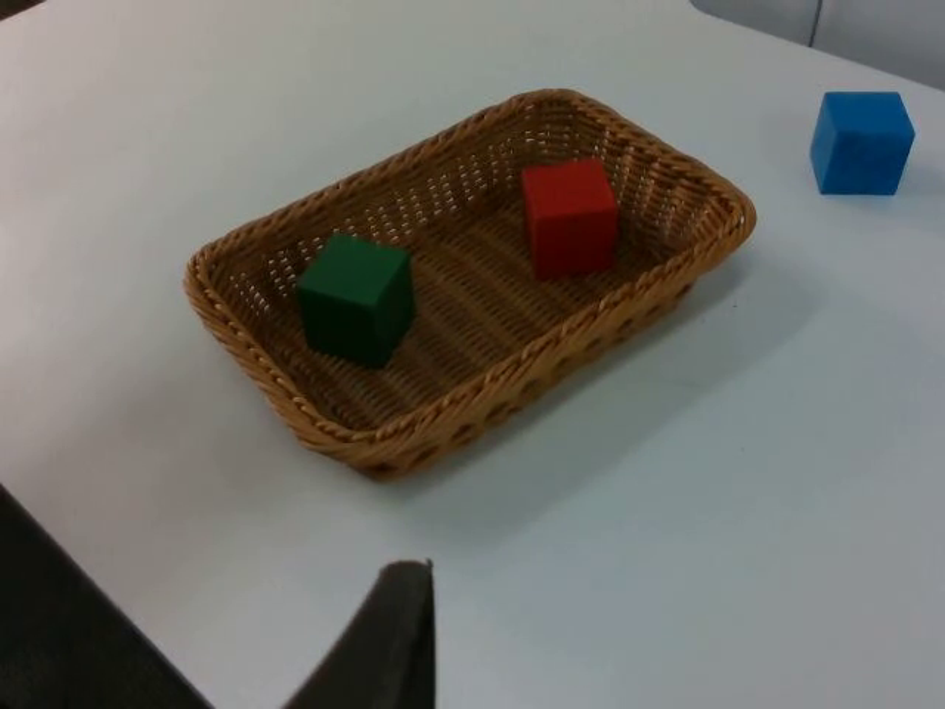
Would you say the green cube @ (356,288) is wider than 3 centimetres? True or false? True.
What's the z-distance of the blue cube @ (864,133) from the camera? I'd estimate 58.1 centimetres.
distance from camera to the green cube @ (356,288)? Estimated at 49.0 centimetres.
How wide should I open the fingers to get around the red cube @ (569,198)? About 5.2 centimetres.
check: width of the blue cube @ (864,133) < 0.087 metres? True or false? True.
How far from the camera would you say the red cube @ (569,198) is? It's about 53.4 centimetres away.
